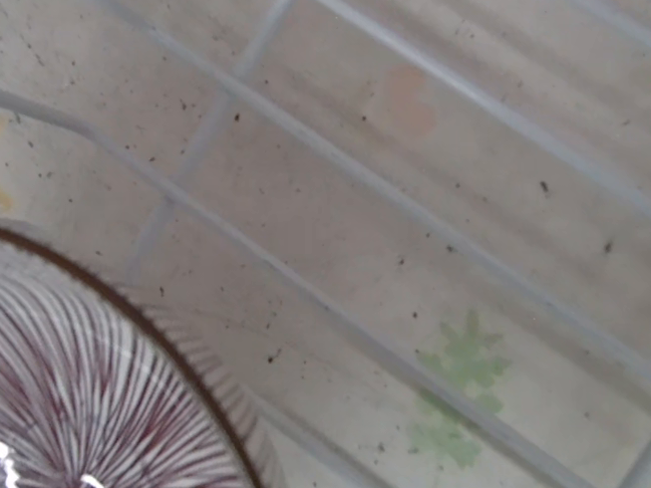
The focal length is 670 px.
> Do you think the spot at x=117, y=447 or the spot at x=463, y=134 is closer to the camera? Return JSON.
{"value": "spot at x=117, y=447"}
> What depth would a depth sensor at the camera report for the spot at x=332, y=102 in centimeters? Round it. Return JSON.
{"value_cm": 16}
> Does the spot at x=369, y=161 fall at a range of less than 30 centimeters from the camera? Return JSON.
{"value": true}
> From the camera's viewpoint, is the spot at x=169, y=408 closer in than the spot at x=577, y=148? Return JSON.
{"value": true}
